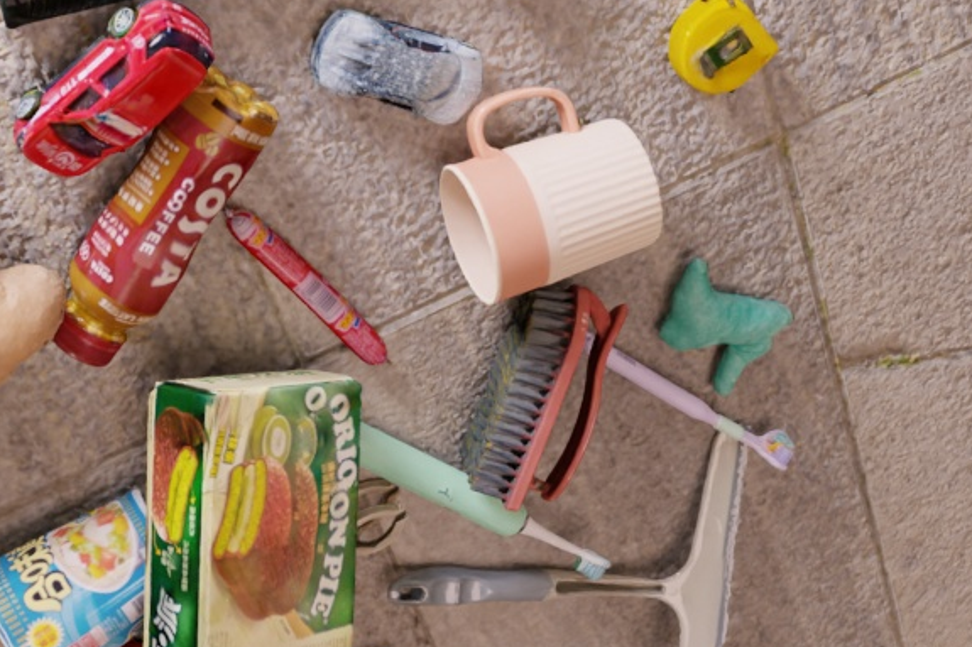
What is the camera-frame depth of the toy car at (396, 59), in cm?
86.6
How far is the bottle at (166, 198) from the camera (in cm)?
85.2
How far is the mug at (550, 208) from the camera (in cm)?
89.8
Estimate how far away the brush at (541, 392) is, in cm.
97.1
